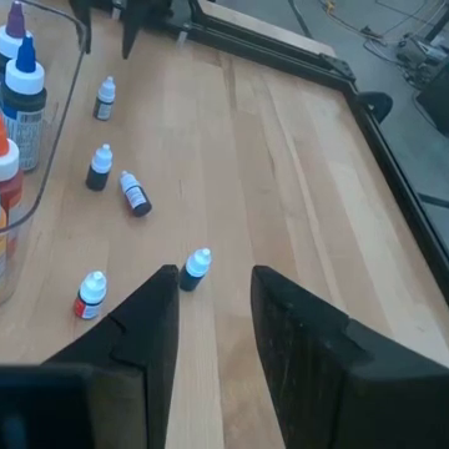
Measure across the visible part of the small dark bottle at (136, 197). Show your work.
Actual size ≈ 4.6 cm
Opposite edges: (123, 172), (145, 215)
Apparent size = √((145 − 123)² + (215 − 172)²) = 48 px
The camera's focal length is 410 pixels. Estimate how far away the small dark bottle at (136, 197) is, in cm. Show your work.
Depth = focal length × actual size ÷ apparent size = 410 × 4.6 ÷ 48 = 39.3 cm
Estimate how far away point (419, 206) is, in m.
0.536
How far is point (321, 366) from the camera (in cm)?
6.7
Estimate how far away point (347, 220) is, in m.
0.482
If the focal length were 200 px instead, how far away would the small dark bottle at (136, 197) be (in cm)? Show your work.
Depth = focal length × actual size ÷ apparent size = 200 × 4.6 ÷ 48 = 19.2 cm
